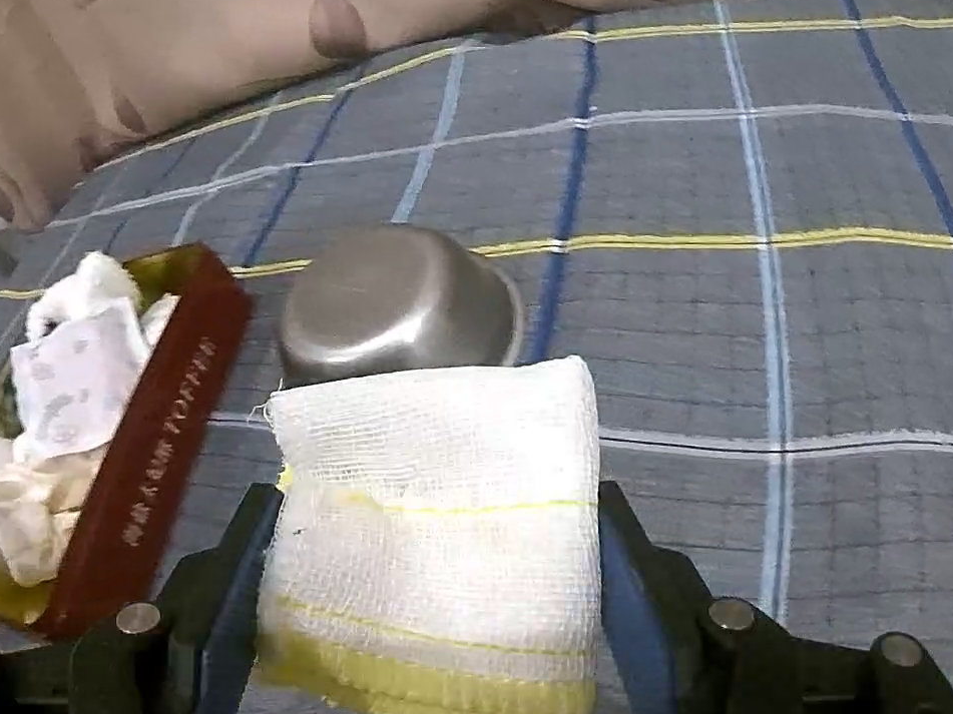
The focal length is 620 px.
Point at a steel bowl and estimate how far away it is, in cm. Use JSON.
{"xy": [395, 295], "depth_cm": 25.9}
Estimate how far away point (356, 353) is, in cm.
24.9
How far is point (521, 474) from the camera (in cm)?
11.0
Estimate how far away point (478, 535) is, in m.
0.105
